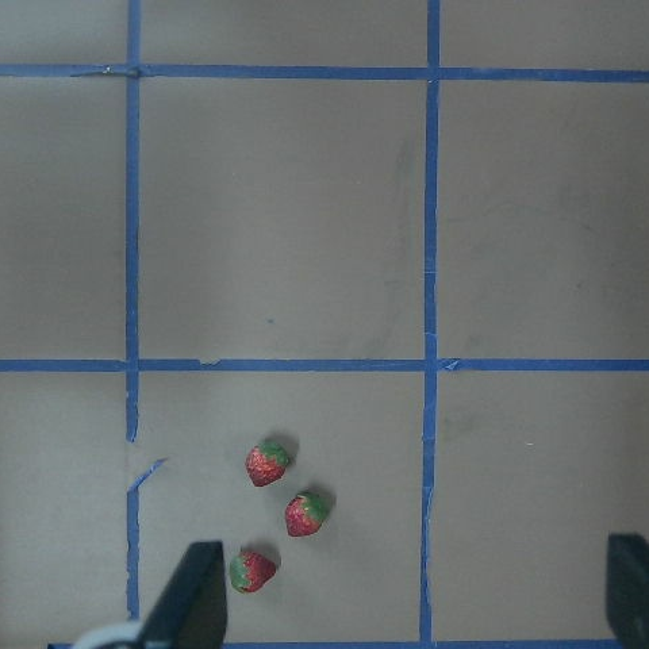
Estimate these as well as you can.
From the jaws, how far left or right is the strawberry seen at (268, 460) in mm? A rough figure will do. Number only. Count left as positive.

+90

What's the camera's distance to the strawberry seen at (268, 460) in mm? A rough figure will do. Number only.

488

